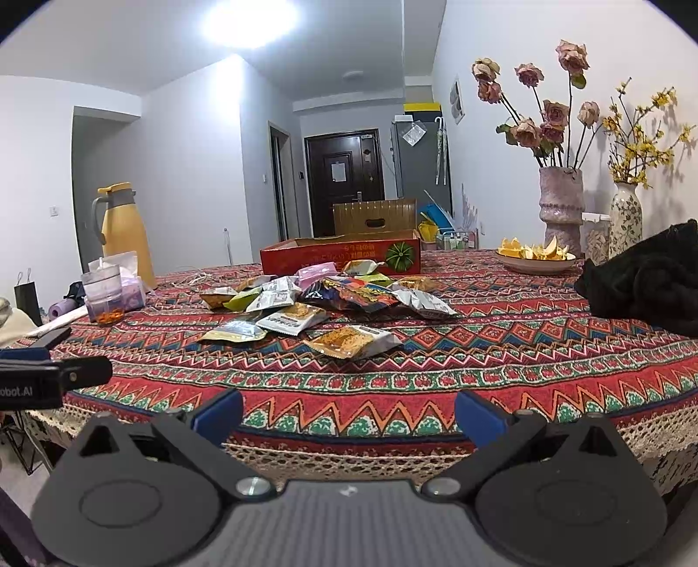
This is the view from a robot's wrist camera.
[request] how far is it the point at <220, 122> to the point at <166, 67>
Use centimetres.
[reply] 99.6 centimetres.
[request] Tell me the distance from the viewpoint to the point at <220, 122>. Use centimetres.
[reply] 268.3 centimetres.
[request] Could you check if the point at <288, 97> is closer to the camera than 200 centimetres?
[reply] No.
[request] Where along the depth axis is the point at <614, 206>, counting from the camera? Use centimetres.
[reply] 43.3 centimetres.
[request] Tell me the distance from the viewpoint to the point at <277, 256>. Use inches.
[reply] 26.1 inches.
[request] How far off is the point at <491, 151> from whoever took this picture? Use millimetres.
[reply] 1558 millimetres.
